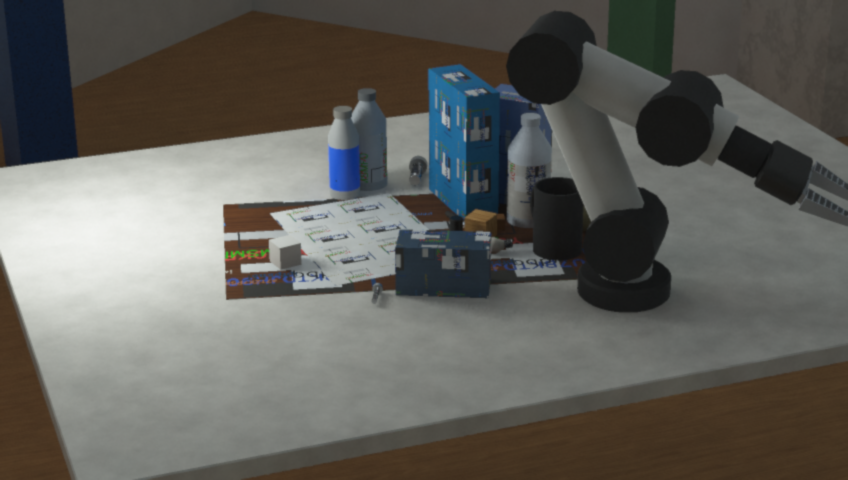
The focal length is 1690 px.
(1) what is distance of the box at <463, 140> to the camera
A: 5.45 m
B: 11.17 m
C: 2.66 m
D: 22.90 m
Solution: C: 2.66 m
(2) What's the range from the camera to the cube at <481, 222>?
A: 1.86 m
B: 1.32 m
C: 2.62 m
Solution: C: 2.62 m
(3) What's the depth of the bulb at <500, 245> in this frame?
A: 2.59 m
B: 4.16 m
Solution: A: 2.59 m
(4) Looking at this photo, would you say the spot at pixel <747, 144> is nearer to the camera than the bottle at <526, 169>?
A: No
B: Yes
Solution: B: Yes
